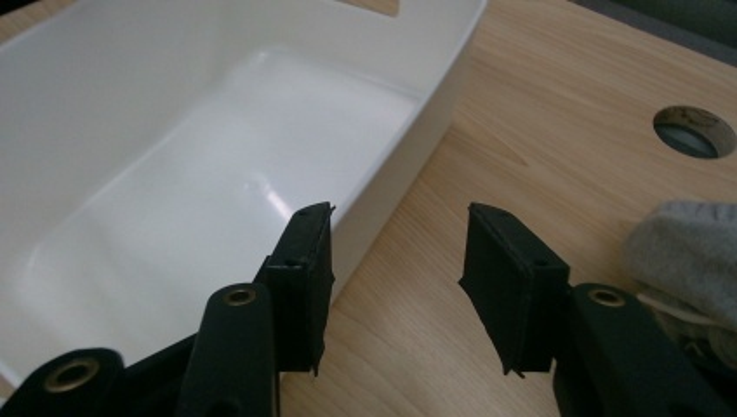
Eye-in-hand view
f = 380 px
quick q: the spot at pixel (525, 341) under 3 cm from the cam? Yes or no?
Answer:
no
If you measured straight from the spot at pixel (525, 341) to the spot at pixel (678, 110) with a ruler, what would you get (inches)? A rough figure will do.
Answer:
12
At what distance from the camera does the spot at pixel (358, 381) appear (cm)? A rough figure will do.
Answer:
19
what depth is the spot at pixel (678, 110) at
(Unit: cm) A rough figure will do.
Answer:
27
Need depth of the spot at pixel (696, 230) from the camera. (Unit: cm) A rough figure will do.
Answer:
14
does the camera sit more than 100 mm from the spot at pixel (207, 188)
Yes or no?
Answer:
yes
